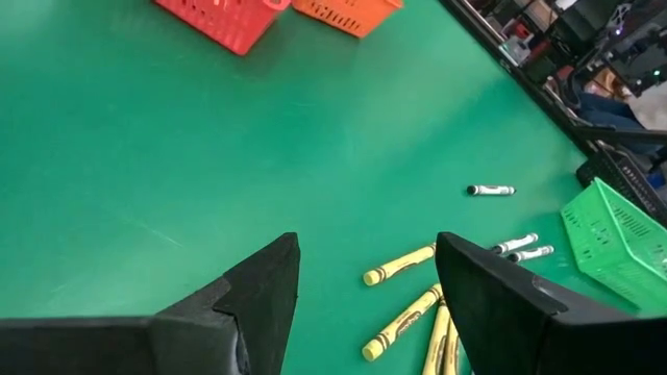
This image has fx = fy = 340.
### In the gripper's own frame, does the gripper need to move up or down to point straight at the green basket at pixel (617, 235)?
down

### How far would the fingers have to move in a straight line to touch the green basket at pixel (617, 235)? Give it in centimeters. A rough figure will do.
36

